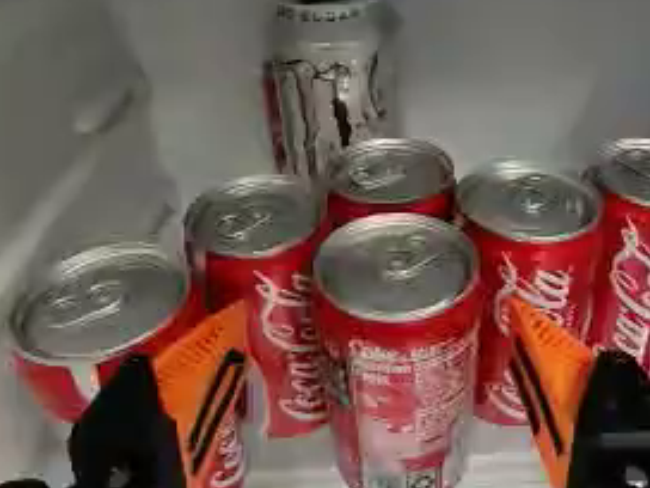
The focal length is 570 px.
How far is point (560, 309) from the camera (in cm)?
21.0
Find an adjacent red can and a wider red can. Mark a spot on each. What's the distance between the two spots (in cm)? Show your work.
Adjacent red can: at (531, 216), depth ≈ 20.7 cm
Wider red can: at (383, 175), depth ≈ 23.1 cm
Offset in the image plane ≈ 5.6 cm
Depth offset = 23.1 − 20.7 = 2.4 cm
Straight-line distance = √(offset in the image plane² + depth offset²) = √(5.6² + 2.4²) = 6.1 cm
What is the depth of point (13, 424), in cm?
22.7
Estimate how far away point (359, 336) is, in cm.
17.3
